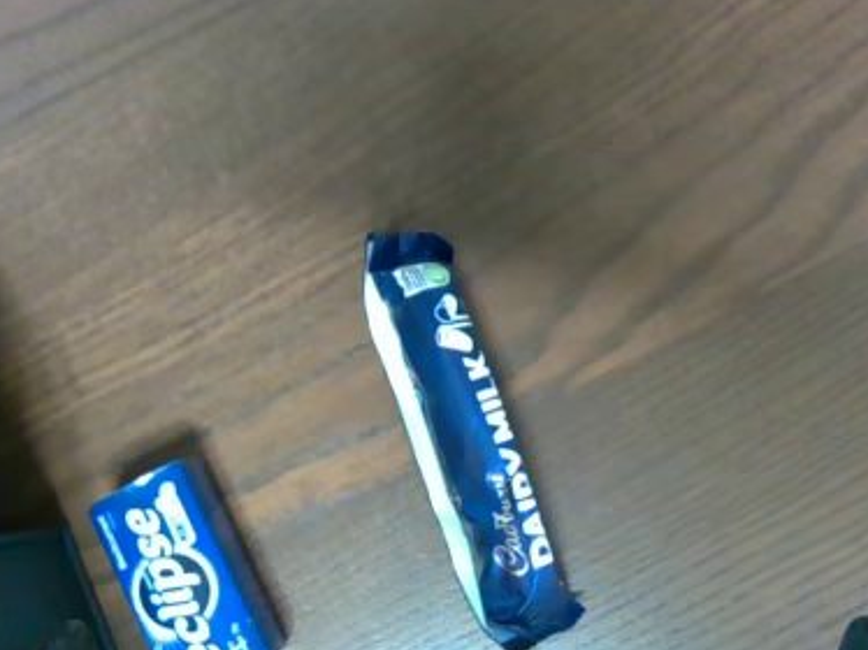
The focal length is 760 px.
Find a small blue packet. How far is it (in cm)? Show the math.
Position in the image: (467, 451)
Edges: (390, 236), (537, 642)
Size in pixels = √((537 − 390)² + (642 − 236)²) = 432 px
Real size ≈ 14.5 cm
Distance from the camera = focal length × real size / size in pixels = 760 × 14.5 / 432 = 25.5 cm
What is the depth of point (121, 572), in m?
0.26
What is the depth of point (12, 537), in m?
0.26
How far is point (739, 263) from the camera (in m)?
0.27
